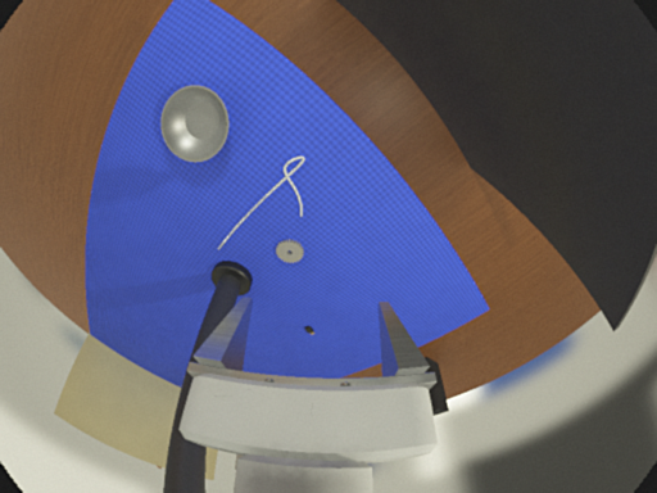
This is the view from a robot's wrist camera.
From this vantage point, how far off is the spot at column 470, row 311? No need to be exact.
It's roughly 58 cm from the lens.
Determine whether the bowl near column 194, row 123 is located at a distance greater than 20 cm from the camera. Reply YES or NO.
YES
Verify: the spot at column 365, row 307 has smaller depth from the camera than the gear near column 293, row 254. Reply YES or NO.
NO
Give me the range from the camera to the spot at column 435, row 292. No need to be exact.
52 cm from the camera.
